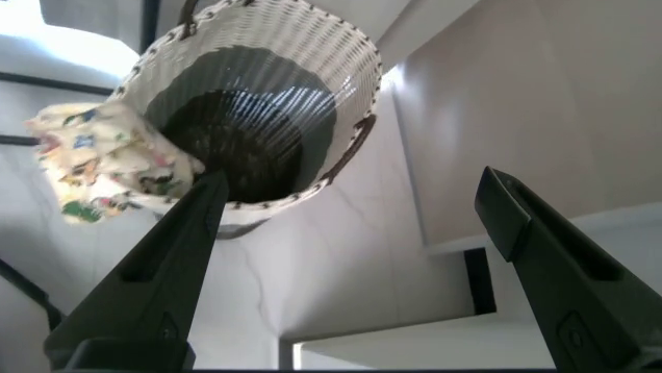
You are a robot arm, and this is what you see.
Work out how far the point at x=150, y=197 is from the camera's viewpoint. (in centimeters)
37.9 centimeters or so.
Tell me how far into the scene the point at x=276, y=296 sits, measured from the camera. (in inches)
That's 33.9 inches.
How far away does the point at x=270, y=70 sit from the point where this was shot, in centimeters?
The camera is 72.4 centimeters from the point at x=270, y=70.
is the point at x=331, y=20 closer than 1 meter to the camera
Yes
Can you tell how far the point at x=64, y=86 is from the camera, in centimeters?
It's roughly 72.2 centimeters from the lens.
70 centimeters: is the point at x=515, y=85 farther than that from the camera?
Yes
